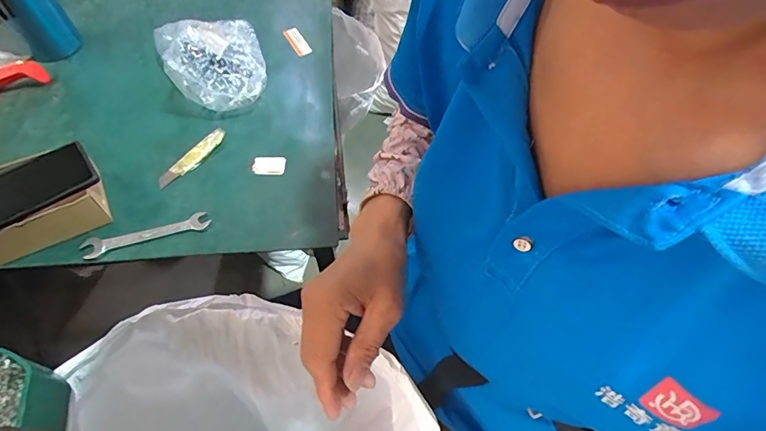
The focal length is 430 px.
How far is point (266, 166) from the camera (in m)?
0.595
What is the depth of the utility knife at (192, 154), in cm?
60.4
